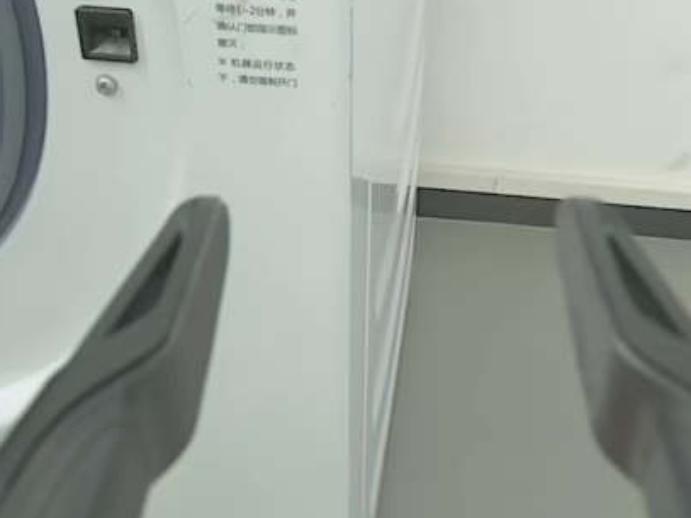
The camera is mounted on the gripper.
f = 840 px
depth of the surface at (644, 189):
97.4 centimetres
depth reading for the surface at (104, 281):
41.5 centimetres
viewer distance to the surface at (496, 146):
99.1 centimetres
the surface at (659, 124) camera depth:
93.1 centimetres
